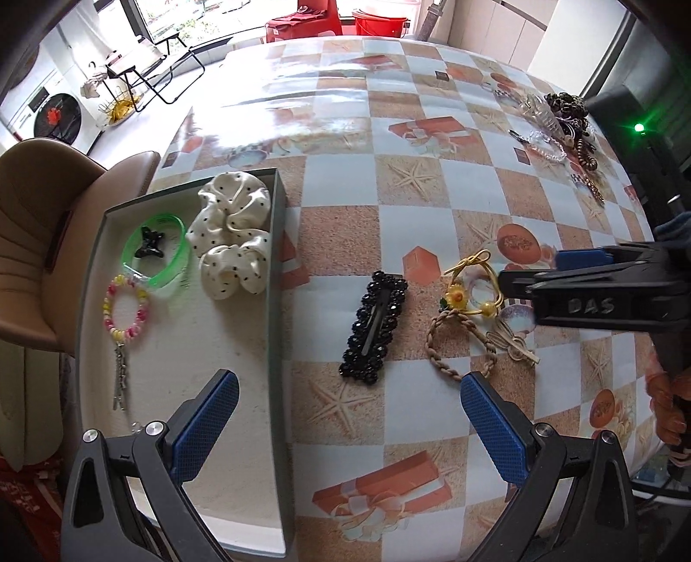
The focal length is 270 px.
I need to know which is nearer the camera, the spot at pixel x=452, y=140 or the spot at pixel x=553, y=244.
the spot at pixel x=553, y=244
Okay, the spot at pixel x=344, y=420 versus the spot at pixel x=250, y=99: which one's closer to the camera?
the spot at pixel x=344, y=420
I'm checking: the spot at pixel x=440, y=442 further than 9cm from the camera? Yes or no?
yes
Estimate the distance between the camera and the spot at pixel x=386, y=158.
23cm
